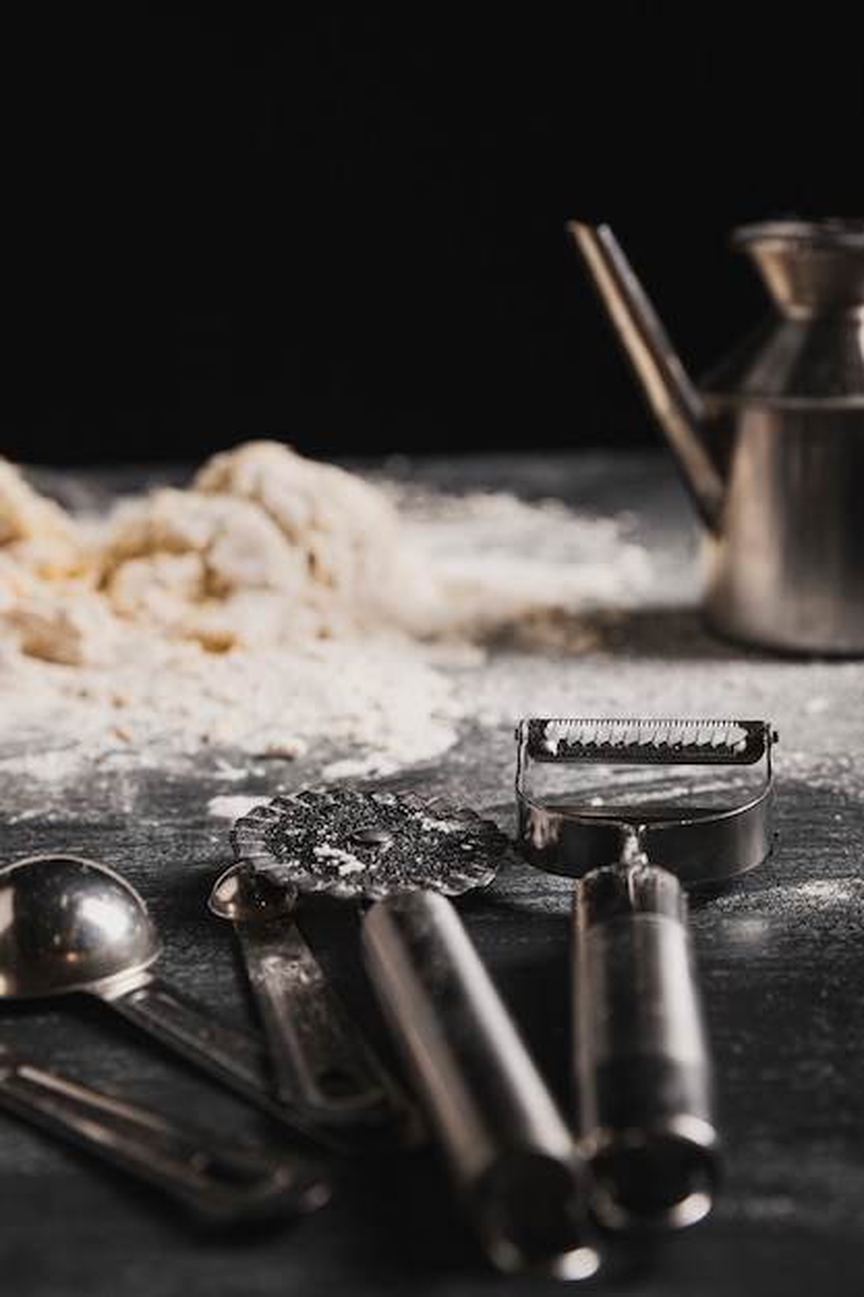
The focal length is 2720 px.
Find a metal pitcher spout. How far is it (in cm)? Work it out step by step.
Pixel: (653, 367)
Opposite edges: (591, 226), (720, 529)
Size in pixels = sqrt((720 - 591)**2 + (529 - 226)**2) = 329 px
Actual size ~ 10.9 cm
Depth = focal length * actual size / size in pixels = 2720 * 10.9 / 329 = 90.1 cm
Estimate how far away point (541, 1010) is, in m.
0.610
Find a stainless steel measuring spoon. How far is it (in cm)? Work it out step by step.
Pixel: (309, 1018)
Opposite edges: (226, 871), (384, 1148)
Size in pixels = sqrt((384 - 226)**2 + (1148 - 871)**2) = 319 px
Actual size ~ 6.9 cm
Depth = focal length * actual size / size in pixels = 2720 * 6.9 / 319 = 58.8 cm
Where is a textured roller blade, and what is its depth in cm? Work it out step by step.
Pixel: (645, 740)
Opposite edges: (519, 736), (769, 742)
Size in pixels = sqrt((769 - 519)**2 + (742 - 736)**2) = 250 px
Actual size ~ 6.5 cm
Depth = focal length * actual size / size in pixels = 2720 * 6.5 / 250 = 70.7 cm
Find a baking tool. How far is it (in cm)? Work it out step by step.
Pixel: (645, 939)
Opposite edges: (645, 719), (645, 1225)
Size in pixels = 1225 - 719 = 506 px
Actual size ~ 10.9 cm
Depth = focal length * actual size / size in pixels = 2720 * 10.9 / 506 = 58.6 cm
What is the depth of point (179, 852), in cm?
70.5
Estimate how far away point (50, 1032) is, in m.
0.603
